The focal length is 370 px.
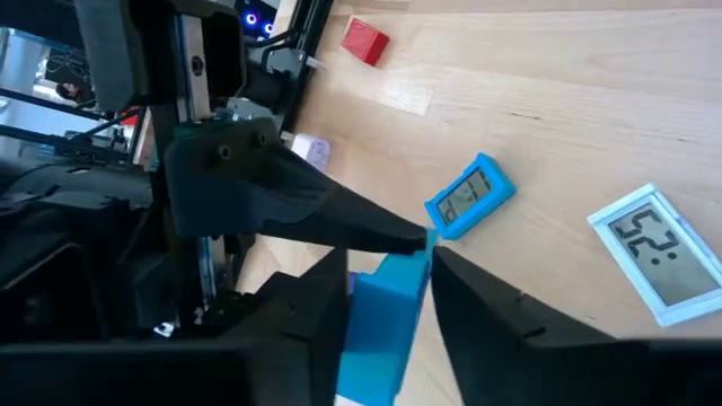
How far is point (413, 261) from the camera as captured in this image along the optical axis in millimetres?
112

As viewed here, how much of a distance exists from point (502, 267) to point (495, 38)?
178mm

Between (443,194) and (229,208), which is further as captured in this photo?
(443,194)

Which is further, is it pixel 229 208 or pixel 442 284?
pixel 229 208

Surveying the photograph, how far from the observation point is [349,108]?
42.6 cm

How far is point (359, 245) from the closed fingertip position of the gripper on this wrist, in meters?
0.015

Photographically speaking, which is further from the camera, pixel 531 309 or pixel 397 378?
pixel 397 378

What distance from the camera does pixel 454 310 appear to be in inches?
3.45

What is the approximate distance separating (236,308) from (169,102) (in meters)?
0.083

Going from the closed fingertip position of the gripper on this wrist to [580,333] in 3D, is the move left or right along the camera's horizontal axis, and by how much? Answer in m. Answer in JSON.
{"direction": "right", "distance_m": 0.026}

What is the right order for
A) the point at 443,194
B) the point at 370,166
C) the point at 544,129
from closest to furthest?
the point at 544,129 < the point at 443,194 < the point at 370,166

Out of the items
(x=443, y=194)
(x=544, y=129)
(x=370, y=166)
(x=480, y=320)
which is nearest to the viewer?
(x=480, y=320)

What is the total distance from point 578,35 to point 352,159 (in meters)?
0.234

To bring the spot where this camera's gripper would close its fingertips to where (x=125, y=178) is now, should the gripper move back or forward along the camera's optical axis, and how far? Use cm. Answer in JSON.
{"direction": "forward", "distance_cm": 3.0}

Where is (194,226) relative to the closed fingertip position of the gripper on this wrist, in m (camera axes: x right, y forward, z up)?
(-0.062, 0.006, 0.011)

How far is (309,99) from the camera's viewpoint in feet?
1.645

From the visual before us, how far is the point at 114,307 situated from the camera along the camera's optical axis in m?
0.126

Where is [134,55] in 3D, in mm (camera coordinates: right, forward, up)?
(-62, 100, 40)

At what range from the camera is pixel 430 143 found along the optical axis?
322 mm

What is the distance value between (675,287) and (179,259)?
220mm

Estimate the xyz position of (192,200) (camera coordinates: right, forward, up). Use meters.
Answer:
(-0.051, 0.112, 0.000)

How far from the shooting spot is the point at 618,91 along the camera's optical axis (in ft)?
0.709

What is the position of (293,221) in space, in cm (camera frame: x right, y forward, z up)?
(-2.1, 11.8, -0.7)

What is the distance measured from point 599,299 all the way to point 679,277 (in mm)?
42

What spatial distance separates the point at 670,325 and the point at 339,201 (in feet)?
0.598

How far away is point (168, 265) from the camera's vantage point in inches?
5.28

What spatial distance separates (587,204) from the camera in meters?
0.219
